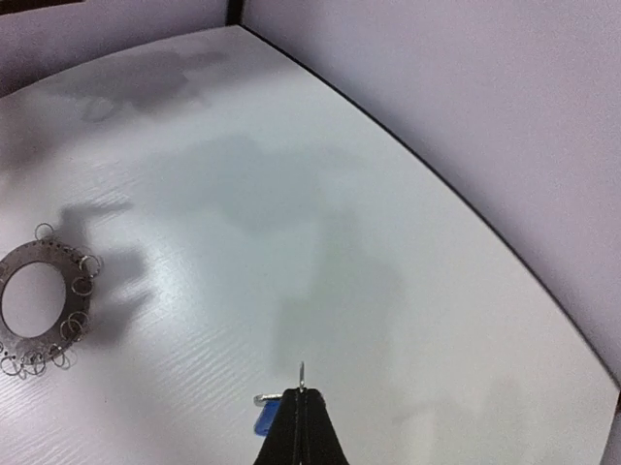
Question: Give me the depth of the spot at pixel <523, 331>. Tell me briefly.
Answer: 37.0cm or so.

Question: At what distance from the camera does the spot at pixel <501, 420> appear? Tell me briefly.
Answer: The camera is 29.4cm from the spot at pixel <501, 420>.

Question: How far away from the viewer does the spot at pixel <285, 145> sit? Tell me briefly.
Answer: Looks like 45.5cm.

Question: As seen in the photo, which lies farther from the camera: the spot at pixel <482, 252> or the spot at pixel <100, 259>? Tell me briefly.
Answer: Looks like the spot at pixel <482, 252>.

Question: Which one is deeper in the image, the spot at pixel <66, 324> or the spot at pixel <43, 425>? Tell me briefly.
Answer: The spot at pixel <66, 324> is further.

